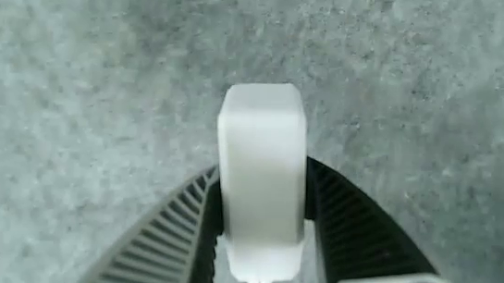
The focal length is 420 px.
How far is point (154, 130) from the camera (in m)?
0.197
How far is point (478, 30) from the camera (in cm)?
16.1
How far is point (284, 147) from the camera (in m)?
0.109
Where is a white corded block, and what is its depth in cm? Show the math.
Position in the image: (260, 146)
Edge pixels: (220, 185), (304, 185)
Span in the image = 304 - 220 = 84 px
Real span ≈ 2.3 cm
Depth = focal length · real span / span in the image = 420 · 2.3 / 84 = 11.5 cm
